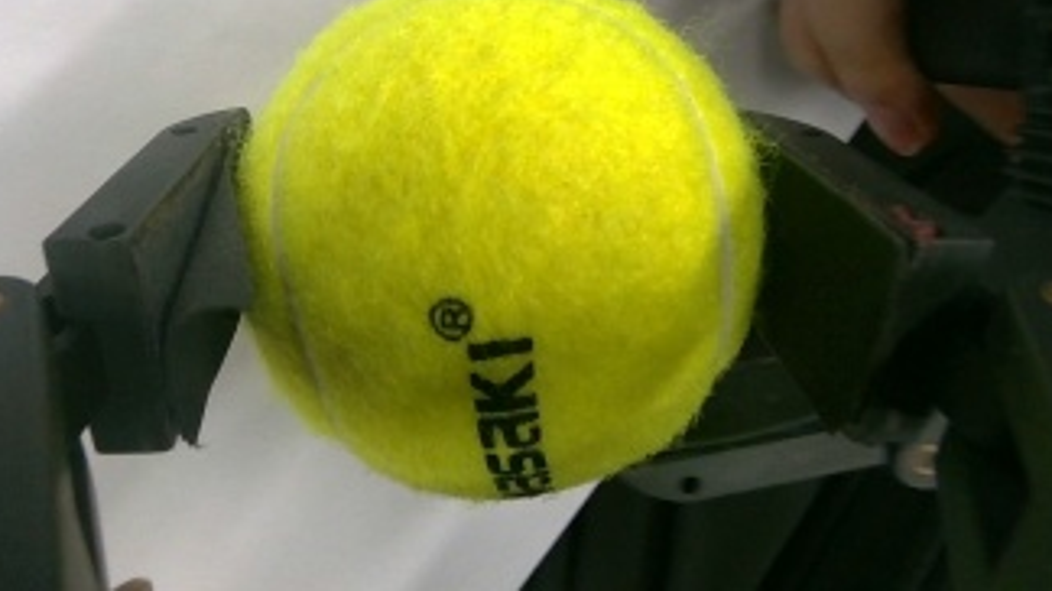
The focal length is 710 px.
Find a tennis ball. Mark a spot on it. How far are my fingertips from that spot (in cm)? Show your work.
Where the fingertips would meet: at (489, 171), depth ≈ 10.8 cm
Tennis ball: at (501, 193), depth ≈ 6.3 cm
Forward = object depth - fingertip depth = 6.3 - 10.8 = -4.5 cm
Right of the fingertips ≈ -0.1 cm
Down from the fingertips ≈ 0.4 cm
Straight-line distance = √(forward² + right² + down²) = √((-4.5)² + (-0.1)² + 0.4²) = 4.5 cm
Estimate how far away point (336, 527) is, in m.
0.17
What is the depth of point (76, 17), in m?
0.13
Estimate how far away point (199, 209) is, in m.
0.08
